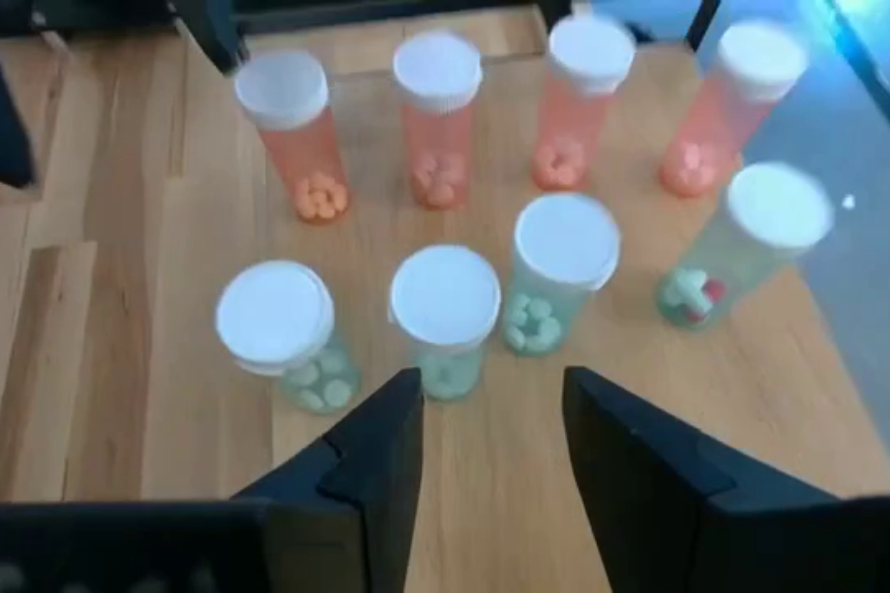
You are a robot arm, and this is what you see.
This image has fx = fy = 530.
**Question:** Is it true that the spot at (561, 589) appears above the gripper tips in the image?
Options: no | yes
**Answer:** no

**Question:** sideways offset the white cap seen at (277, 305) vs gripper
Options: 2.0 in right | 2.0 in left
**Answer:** 2.0 in left

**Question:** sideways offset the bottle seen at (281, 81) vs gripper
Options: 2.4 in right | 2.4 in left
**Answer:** 2.4 in left

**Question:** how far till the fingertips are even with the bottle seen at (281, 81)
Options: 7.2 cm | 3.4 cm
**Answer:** 7.2 cm

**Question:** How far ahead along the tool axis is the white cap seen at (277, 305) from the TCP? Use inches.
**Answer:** 0.8 in.

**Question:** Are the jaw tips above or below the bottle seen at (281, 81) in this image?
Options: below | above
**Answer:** below

